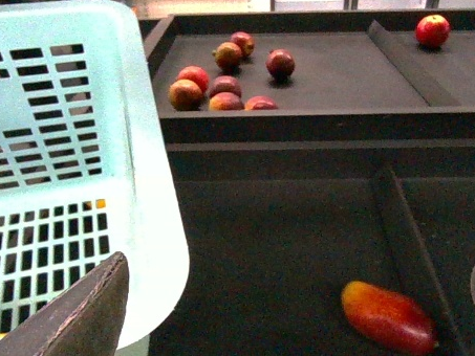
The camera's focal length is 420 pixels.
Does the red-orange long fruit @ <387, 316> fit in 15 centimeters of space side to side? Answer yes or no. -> Yes
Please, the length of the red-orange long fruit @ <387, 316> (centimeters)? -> Probably 11.1 centimeters.
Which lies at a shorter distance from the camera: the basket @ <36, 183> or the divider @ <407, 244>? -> The basket is closest.
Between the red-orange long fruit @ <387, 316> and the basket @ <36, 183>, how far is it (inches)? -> It's about 16.2 inches.
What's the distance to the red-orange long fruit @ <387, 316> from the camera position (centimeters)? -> 48.5 centimeters or so.
